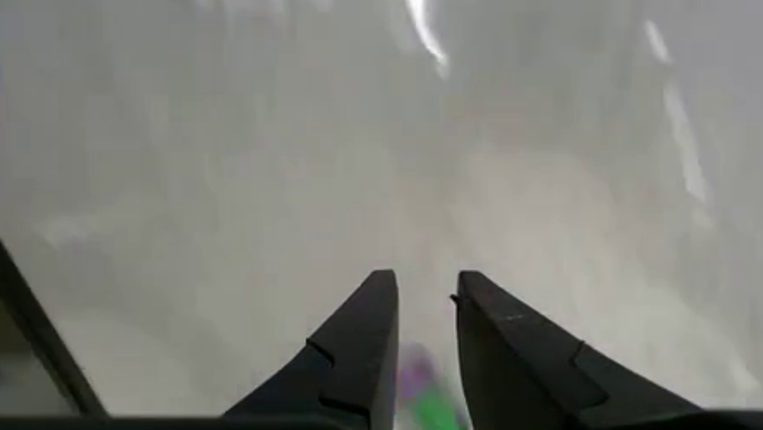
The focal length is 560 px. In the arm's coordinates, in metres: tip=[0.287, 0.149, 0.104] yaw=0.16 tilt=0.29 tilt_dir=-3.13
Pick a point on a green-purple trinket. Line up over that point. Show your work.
Green-purple trinket: at (432, 406)
Going straight down, the gripper lands at: (495, 175)
Gap right in the picture ~ -0.021 m
Gap up in the picture ~ -0.103 m
Picture right, in the arm's axes = (cos(yaw), sin(yaw)) = (cos(0.16), sin(0.16)) = (0.987, 0.159)
Picture up, in the arm's axes = (-sin(yaw), cos(yaw)) = (-0.159, 0.987)
Move = gap right * picture right + gap up * picture up = -0.021 * (0.987, 0.159) + (-0.103) * (-0.159, 0.987) = (-0.004, -0.105) m
Target = tip + move = (0.287, 0.149) + (-0.004, -0.105) = (0.283, 0.044) m
Length of the move = sqrt((-0.004)**2 + (-0.105)**2) = 0.105 m
Lined up before moving (within 0.02 m)? 0.105 >= 0.02, so no
